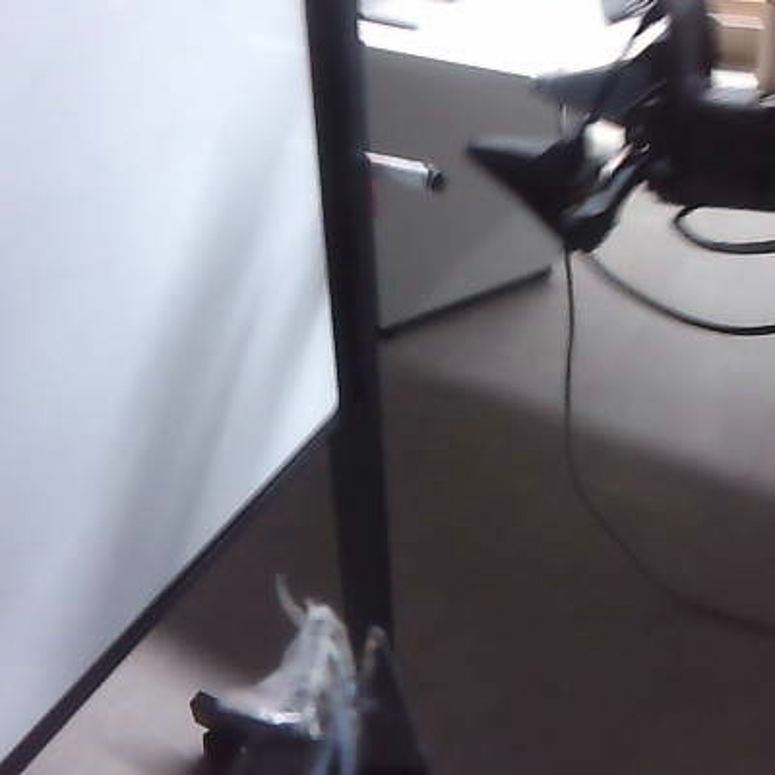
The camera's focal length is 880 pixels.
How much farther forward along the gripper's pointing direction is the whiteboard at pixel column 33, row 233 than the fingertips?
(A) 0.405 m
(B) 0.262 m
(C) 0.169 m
B
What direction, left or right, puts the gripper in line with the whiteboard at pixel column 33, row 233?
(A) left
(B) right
A
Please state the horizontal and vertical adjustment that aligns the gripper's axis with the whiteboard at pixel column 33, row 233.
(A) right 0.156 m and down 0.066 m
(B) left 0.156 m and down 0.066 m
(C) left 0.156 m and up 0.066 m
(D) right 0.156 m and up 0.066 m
B
